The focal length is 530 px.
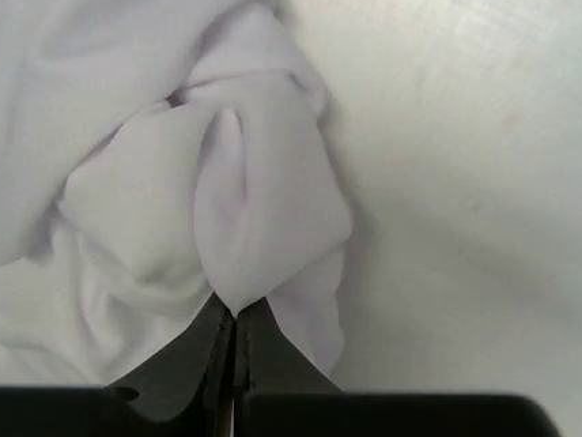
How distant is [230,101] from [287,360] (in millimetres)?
102

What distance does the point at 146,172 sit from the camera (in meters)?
0.164

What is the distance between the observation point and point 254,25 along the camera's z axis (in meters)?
0.185

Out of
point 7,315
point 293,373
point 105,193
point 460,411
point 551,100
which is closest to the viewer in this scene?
point 460,411

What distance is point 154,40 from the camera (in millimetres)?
177

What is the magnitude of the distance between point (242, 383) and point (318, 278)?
3.89 inches

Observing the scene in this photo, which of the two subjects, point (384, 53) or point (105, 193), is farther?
point (384, 53)

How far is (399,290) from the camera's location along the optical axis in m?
0.215

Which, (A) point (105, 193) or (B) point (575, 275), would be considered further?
(B) point (575, 275)

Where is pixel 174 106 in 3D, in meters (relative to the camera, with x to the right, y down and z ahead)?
(-0.039, -0.037, 0.179)

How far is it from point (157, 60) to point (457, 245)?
128mm

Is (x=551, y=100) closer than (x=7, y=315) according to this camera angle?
Yes

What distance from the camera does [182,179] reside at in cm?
16.2

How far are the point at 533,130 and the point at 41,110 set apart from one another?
17.4 centimetres

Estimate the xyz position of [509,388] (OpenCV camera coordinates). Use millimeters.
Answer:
(86, 67, 212)

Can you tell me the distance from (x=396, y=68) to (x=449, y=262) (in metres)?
0.076

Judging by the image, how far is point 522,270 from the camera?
0.665 feet

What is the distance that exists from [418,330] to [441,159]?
68 mm

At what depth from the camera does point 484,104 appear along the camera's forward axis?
196 mm

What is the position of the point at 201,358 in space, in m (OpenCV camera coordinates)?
(-0.015, 0.024, 0.090)

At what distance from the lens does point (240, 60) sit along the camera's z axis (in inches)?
7.03

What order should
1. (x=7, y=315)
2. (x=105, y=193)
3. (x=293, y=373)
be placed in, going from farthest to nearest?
(x=7, y=315) > (x=105, y=193) > (x=293, y=373)

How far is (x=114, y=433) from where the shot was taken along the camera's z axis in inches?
1.43
